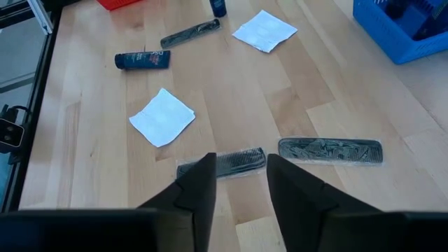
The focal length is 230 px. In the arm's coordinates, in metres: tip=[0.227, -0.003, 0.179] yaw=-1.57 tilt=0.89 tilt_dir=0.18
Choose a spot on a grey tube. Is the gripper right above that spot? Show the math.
Grey tube: pixel (143, 60)
Where the gripper would land: (267, 216)
Error right in the picture ≈ -0.204 m
Error up in the picture ≈ 0.278 m
Picture right, in the arm's axes = (cos(yaw), sin(yaw)) = (cos(-1.57), sin(-1.57)) = (0.001, -1.000)
Picture up, in the arm's axes = (-sin(yaw), cos(yaw)) = (1.000, 0.001)
Move = error right · picture right + error up · picture up = -0.204 · (0.001, -1.000) + 0.278 · (1.000, 0.001) = (0.278, 0.204) m
New position = tip + move = (0.227, -0.003) + (0.278, 0.204) = (0.505, 0.201) m
Length of the move = √(0.278² + 0.204²) = 0.345 m
Lined up (within 0.02 m)? 0.345 ≥ 0.02, so no
